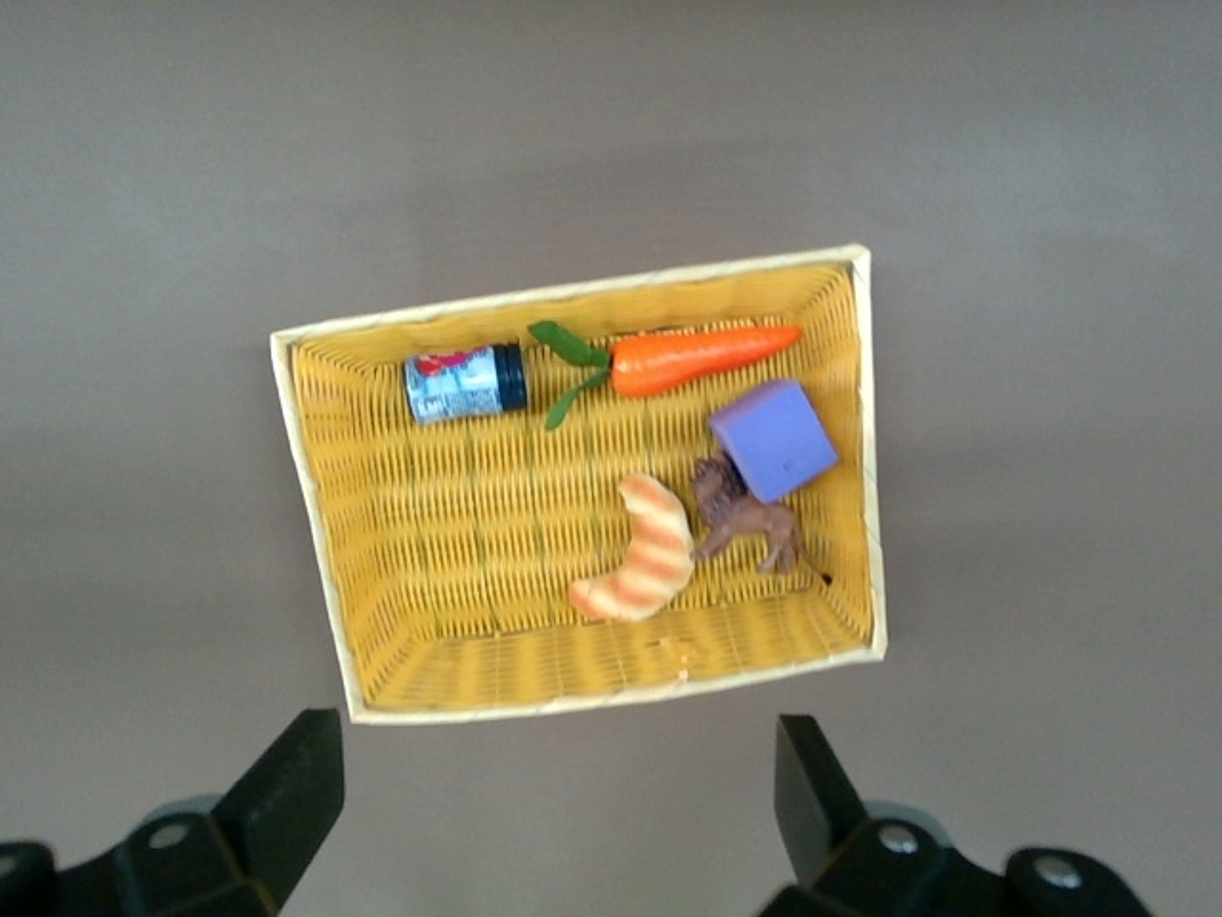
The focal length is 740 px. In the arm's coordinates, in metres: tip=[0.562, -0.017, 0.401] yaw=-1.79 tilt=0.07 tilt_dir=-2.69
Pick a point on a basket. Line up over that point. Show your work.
Basket: at (455, 530)
Where the gripper would land: (572, 452)
Error right in the picture: about -0.091 m
Error up in the picture: about -0.057 m
Picture right, in the arm's axes = (cos(yaw), sin(yaw)) = (cos(-1.79), sin(-1.79)) = (-0.217, -0.976)
Picture up, in the arm's axes = (-sin(yaw), cos(yaw)) = (0.976, -0.217)
Move = error right * picture right + error up * picture up = -0.091 * (-0.217, -0.976) + (-0.057) * (0.976, -0.217) = (-0.036, 0.101) m
Target = tip + move = (0.562, -0.017) + (-0.036, 0.101) = (0.526, 0.084) m
Length of the move = sqrt((-0.036)^2 + 0.101^2) = 0.107 m
Lined up already (within 0.02 m)? 0.107 >= 0.02, so no
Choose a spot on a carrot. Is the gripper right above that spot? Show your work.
Carrot: at (646, 363)
Where the gripper would land: (572, 452)
Error right in the picture: about 0.052 m
Error up in the picture: about 0.066 m
Picture right, in the arm's axes = (cos(yaw), sin(yaw)) = (cos(-1.79), sin(-1.79)) = (-0.217, -0.976)
Picture up, in the arm's axes = (-sin(yaw), cos(yaw)) = (0.976, -0.217)
Move = error right * picture right + error up * picture up = 0.052 * (-0.217, -0.976) + 0.066 * (0.976, -0.217) = (0.053, -0.065) m
Target = tip + move = (0.562, -0.017) + (0.053, -0.065) = (0.615, -0.082) m
Length of the move = sqrt(0.053^2 + (-0.065)^2) = 0.084 m
Lined up (within 0.02 m)? 0.084 >= 0.02, so no
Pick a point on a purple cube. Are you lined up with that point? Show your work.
Purple cube: at (770, 430)
Where the gripper would land: (572, 452)
Error right in the picture: about 0.133 m
Error up in the picture: about 0.021 m
Picture right, in the arm's axes = (cos(yaw), sin(yaw)) = (cos(-1.79), sin(-1.79)) = (-0.217, -0.976)
Picture up, in the arm's axes = (-sin(yaw), cos(yaw)) = (0.976, -0.217)
Move = error right * picture right + error up * picture up = 0.133 * (-0.217, -0.976) + 0.021 * (0.976, -0.217) = (-0.008, -0.134) m
Target = tip + move = (0.562, -0.017) + (-0.008, -0.134) = (0.554, -0.151) m
Length of the move = sqrt((-0.008)^2 + (-0.134)^2) = 0.134 m
Lined up (within 0.02 m)? 0.134 >= 0.02, so no
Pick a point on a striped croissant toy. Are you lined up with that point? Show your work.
Striped croissant toy: at (631, 593)
Where the gripper would land: (572, 452)
Error right in the picture: about 0.040 m
Error up in the picture: about -0.101 m
Picture right, in the arm's axes = (cos(yaw), sin(yaw)) = (cos(-1.79), sin(-1.79)) = (-0.217, -0.976)
Picture up, in the arm's axes = (-sin(yaw), cos(yaw)) = (0.976, -0.217)
Move = error right * picture right + error up * picture up = 0.040 * (-0.217, -0.976) + (-0.101) * (0.976, -0.217) = (-0.107, -0.017) m
Target = tip + move = (0.562, -0.017) + (-0.107, -0.017) = (0.455, -0.034) m
Length of the move = sqrt((-0.107)^2 + (-0.017)^2) = 0.108 m
Lined up (within 0.02 m)? 0.108 >= 0.02, so no
